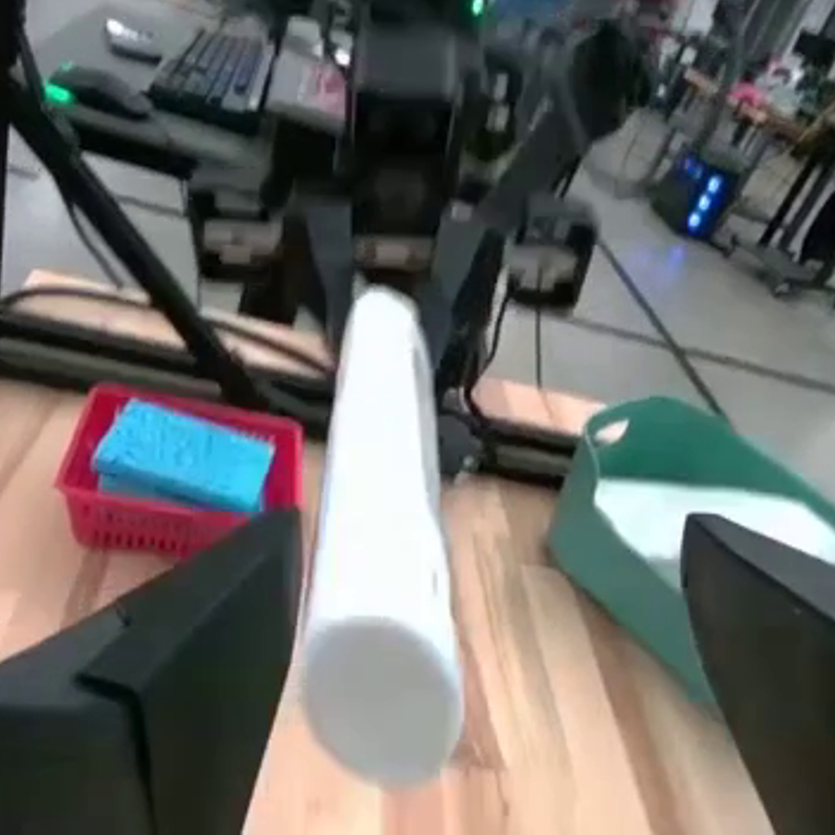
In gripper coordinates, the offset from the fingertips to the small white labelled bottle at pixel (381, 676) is 1 inch to the left, 1 inch down and 0 inches forward.
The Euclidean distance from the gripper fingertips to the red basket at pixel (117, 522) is 17 inches.
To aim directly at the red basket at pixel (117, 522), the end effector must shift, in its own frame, down.
